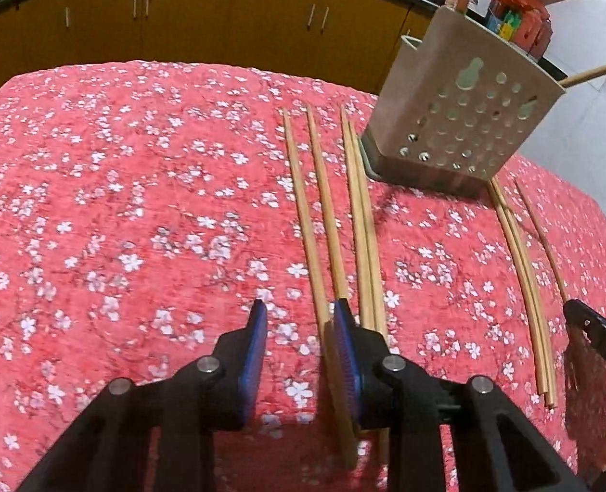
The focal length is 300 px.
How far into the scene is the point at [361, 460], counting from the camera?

Approximately 112 millimeters.

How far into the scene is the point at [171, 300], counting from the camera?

Approximately 137 millimeters.

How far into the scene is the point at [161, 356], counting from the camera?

Approximately 120 millimeters.

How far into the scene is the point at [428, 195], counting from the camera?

Approximately 238 millimeters.

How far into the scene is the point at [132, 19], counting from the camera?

Approximately 843 millimeters.

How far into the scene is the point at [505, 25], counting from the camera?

Approximately 1155 millimeters.

